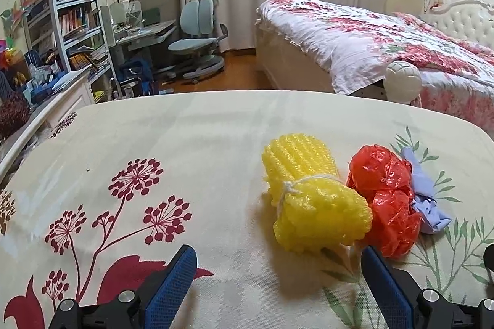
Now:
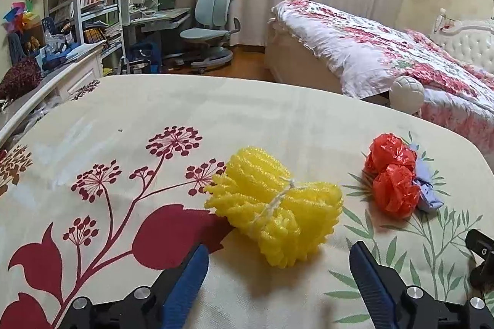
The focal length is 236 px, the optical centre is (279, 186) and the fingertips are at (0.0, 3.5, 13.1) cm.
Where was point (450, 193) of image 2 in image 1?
[460, 198]
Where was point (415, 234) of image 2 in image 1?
[418, 265]
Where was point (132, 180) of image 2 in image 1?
[94, 229]
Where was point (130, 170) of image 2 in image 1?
[93, 217]
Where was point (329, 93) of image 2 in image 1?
[311, 93]
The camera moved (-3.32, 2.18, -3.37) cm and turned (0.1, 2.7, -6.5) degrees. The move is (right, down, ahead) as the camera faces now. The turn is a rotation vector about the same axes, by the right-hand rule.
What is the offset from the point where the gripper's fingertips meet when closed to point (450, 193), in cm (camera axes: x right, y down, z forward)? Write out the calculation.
Same point in image 1: (460, 198)
Lens distortion: too large to triangulate
Estimated depth: about 20.6 cm
Right of the camera: about 18.4 cm
Down from the camera: about 0.8 cm
Offset = (right, down, depth) - fingertips = (18.4, 0.8, 20.6) - (0.0, 3.5, 13.1) = (18.4, -2.7, 7.5) cm
Would closing now pinch that exact spot? no
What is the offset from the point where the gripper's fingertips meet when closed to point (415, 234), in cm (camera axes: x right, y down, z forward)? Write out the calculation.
Same point in image 1: (418, 265)
Lens distortion: too large to triangulate
Estimated depth: about 16.3 cm
Right of the camera: about 10.8 cm
Down from the camera: about 3.8 cm
Offset = (right, down, depth) - fingertips = (10.8, 3.8, 16.3) - (0.0, 3.5, 13.1) = (10.8, 0.3, 3.2) cm
Would closing now pinch that exact spot? no
